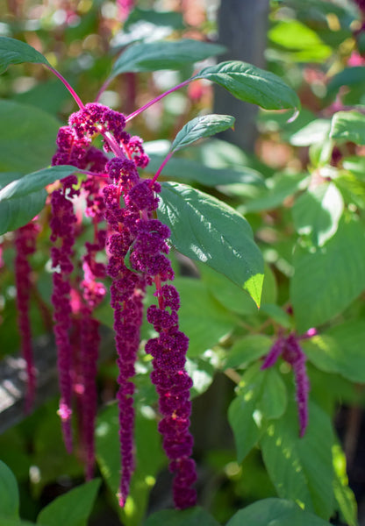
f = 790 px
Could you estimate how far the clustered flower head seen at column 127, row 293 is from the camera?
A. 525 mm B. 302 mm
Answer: A. 525 mm
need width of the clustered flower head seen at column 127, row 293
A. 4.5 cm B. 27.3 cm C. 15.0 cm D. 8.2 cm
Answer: D. 8.2 cm
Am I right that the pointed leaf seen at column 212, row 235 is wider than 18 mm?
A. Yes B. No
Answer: A. Yes
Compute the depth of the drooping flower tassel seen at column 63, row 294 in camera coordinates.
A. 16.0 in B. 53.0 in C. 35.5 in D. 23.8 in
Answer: D. 23.8 in
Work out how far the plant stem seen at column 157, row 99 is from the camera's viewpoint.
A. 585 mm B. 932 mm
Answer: A. 585 mm
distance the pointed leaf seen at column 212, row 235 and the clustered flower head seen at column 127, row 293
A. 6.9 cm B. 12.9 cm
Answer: A. 6.9 cm
